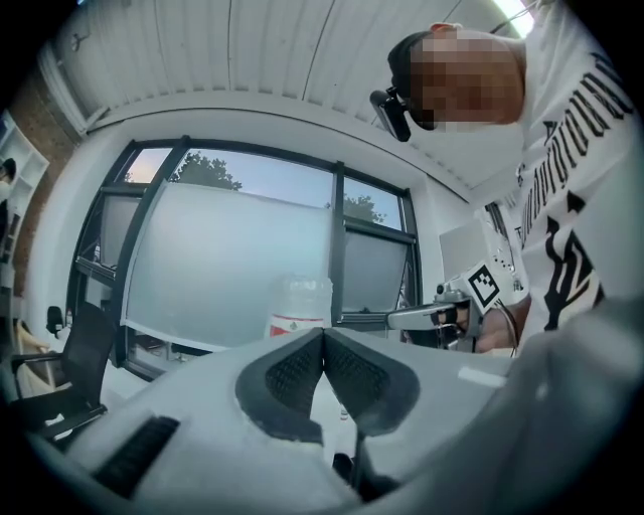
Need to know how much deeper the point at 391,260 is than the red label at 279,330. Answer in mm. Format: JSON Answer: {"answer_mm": 970}
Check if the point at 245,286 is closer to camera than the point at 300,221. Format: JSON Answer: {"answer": true}
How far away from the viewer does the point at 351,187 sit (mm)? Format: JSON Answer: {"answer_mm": 1545}
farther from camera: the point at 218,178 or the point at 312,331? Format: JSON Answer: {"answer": "point at 218,178"}
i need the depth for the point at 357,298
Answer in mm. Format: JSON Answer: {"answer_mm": 1356}
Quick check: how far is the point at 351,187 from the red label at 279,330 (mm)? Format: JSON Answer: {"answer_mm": 1517}
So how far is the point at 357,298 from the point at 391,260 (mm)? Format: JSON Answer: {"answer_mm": 529}
